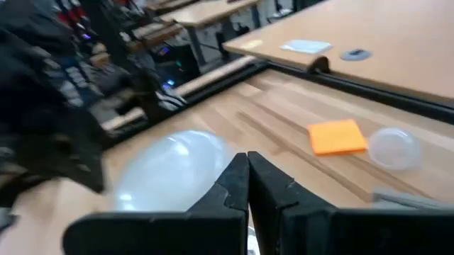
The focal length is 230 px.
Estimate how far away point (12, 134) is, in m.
0.199
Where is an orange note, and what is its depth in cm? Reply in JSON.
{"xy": [336, 137], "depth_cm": 37.7}
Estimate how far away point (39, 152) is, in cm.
19.7
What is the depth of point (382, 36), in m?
0.682
